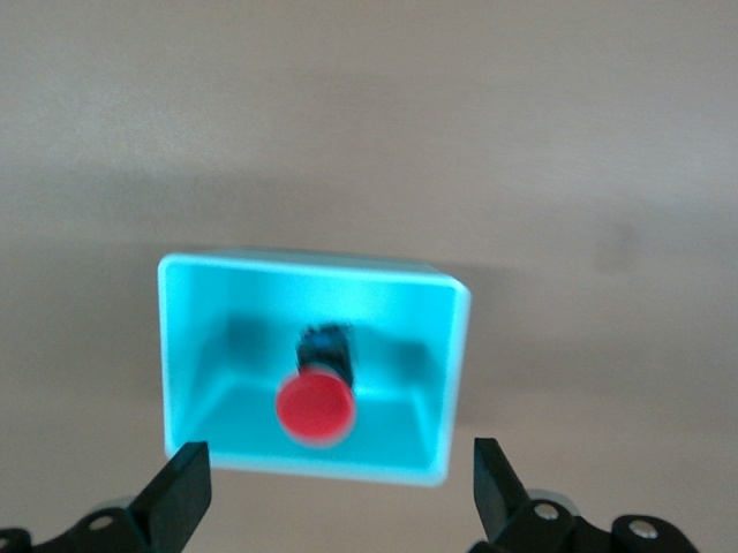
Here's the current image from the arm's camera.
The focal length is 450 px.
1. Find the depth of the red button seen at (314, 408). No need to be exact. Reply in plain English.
The red button seen at (314, 408) appears at a camera distance of 0.21 m.
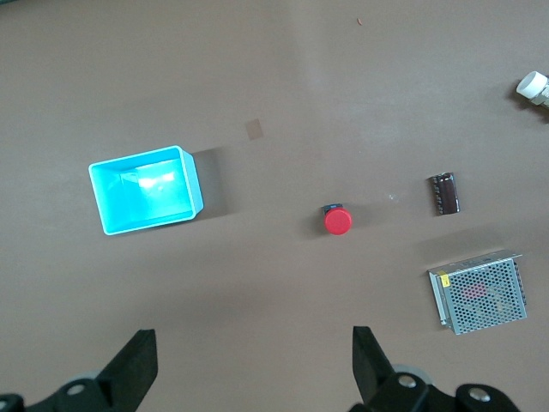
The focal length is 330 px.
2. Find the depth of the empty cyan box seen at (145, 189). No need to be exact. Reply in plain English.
The empty cyan box seen at (145, 189) appears at a camera distance of 0.56 m.
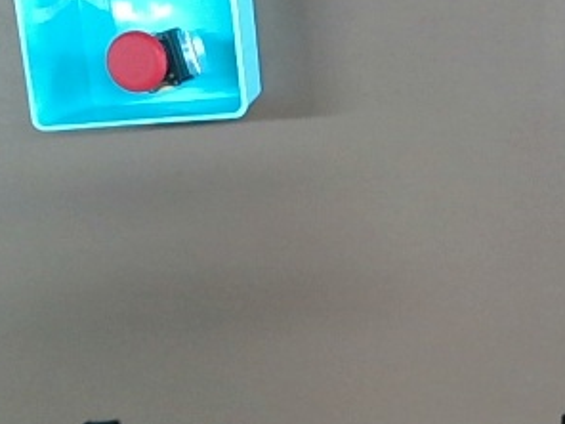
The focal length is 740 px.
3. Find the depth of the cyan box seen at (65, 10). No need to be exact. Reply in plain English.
The cyan box seen at (65, 10) appears at a camera distance of 0.54 m.
